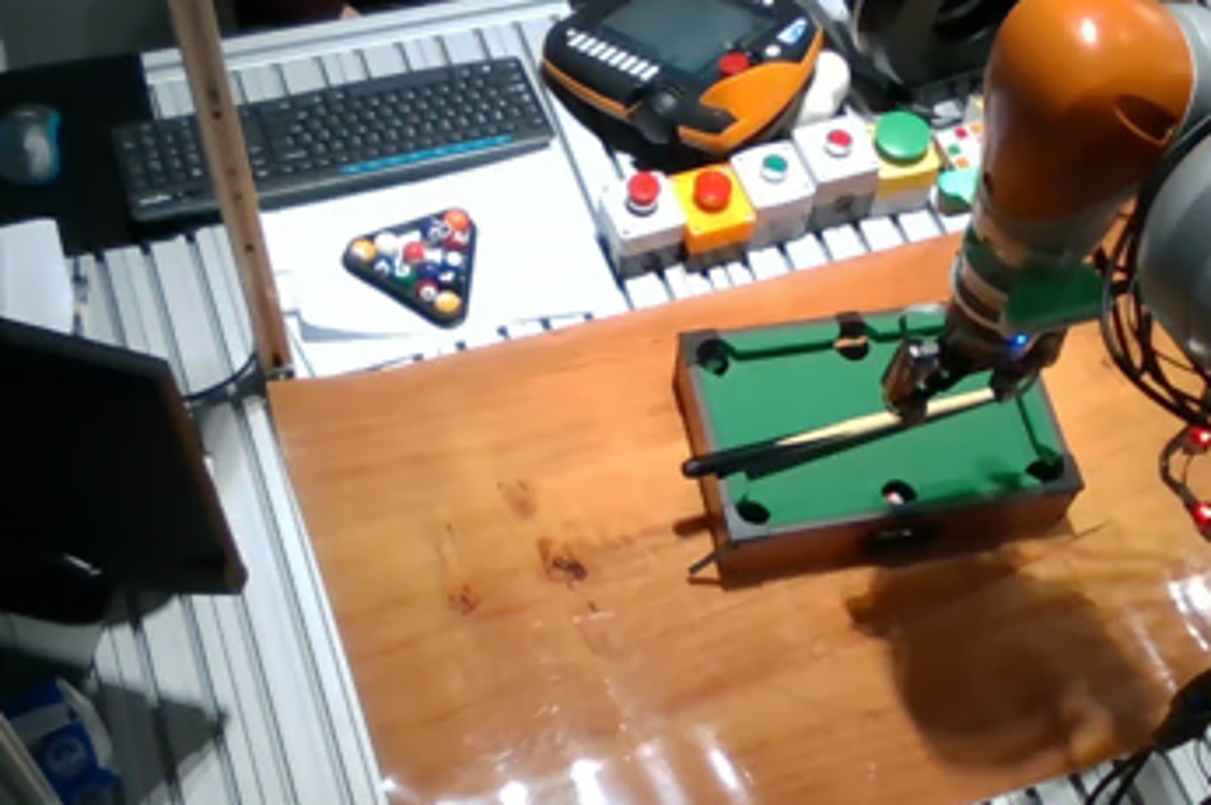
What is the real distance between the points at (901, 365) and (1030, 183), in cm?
25.1
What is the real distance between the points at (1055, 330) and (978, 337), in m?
0.094
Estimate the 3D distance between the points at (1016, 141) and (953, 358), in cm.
26.3
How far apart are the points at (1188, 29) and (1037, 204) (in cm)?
13.8
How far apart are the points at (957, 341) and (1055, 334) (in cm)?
9.5
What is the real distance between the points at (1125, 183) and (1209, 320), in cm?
18.7
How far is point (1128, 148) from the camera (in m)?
0.978
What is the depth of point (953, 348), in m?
1.235
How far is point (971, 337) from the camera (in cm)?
120.8
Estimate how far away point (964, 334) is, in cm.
121.2
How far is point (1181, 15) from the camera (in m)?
1.003
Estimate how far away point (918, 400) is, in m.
1.283
